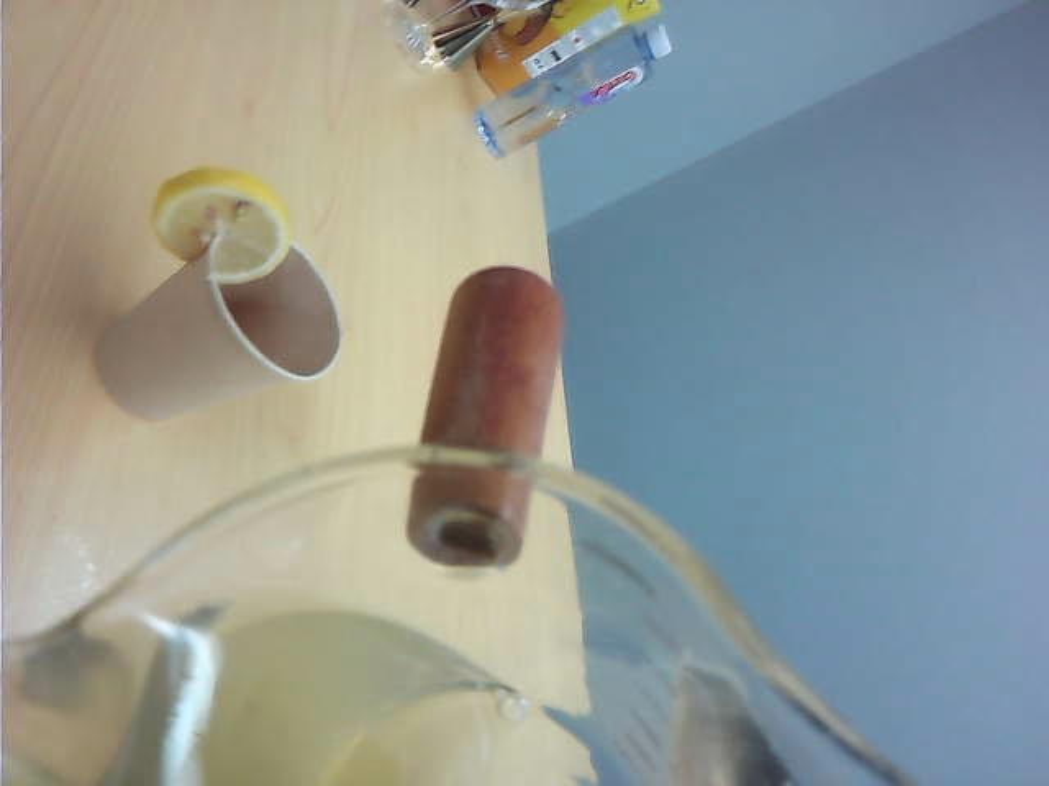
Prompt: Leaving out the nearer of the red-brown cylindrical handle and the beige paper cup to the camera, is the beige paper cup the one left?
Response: yes

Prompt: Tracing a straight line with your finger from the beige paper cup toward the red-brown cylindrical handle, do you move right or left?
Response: right

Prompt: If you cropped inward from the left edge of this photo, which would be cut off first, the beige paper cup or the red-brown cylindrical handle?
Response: the beige paper cup

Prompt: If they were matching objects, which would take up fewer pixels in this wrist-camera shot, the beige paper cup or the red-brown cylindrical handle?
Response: the beige paper cup

